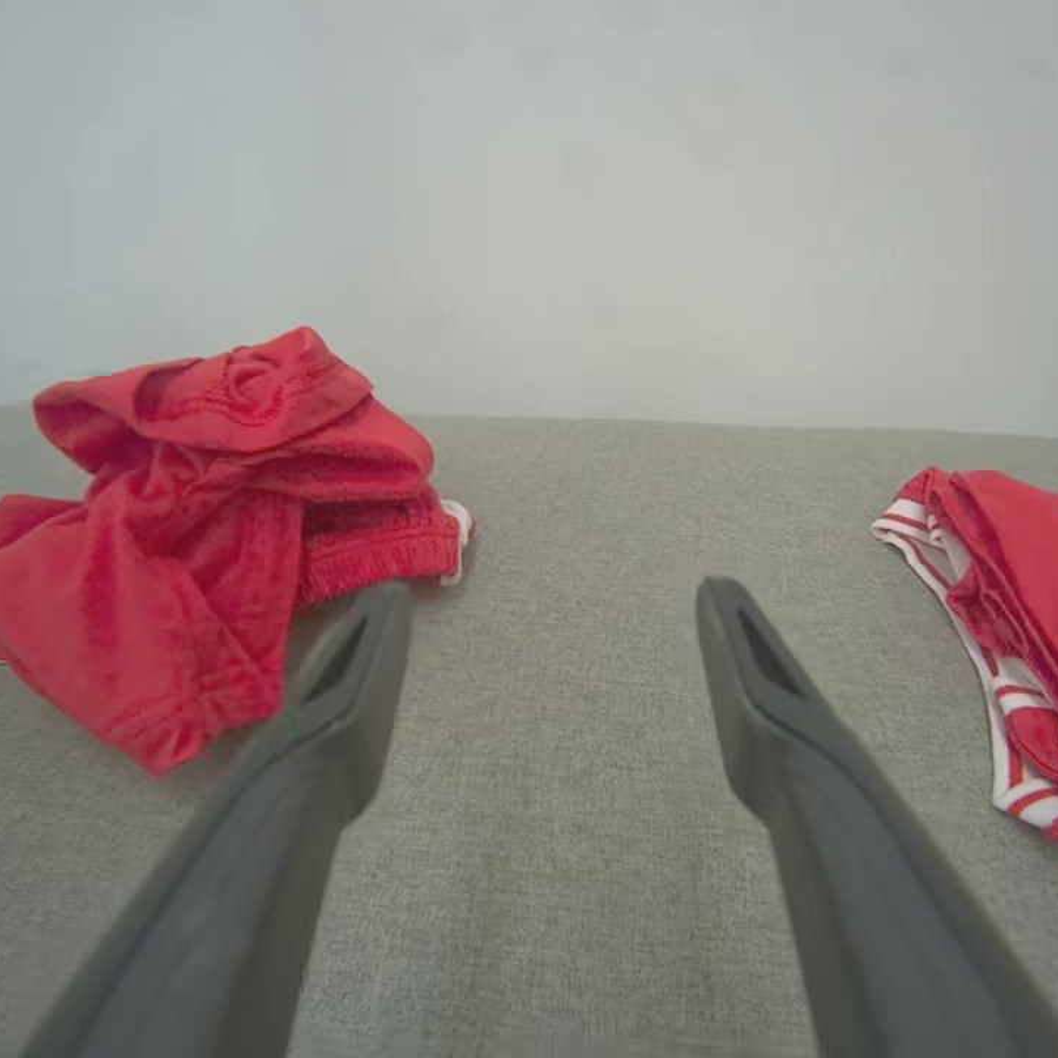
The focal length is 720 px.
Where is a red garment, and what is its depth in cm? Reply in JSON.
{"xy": [259, 509], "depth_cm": 23.6}
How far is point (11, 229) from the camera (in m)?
0.585
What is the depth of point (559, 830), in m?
0.209
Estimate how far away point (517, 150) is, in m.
0.524
